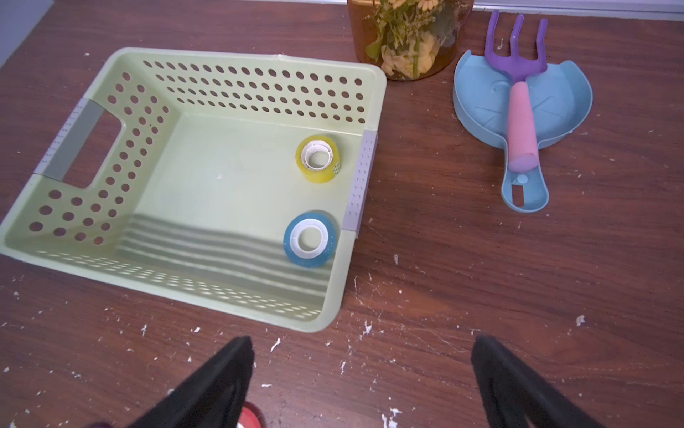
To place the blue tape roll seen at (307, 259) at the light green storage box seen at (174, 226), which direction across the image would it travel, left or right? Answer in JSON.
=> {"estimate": "left"}
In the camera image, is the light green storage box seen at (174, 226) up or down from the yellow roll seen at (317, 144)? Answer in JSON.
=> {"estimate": "down"}
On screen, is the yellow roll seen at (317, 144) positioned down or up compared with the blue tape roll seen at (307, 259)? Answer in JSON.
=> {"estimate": "up"}
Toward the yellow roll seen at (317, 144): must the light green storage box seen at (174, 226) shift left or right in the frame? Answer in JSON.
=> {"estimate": "right"}
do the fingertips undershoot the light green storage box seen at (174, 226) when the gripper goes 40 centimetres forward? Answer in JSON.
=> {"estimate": false}
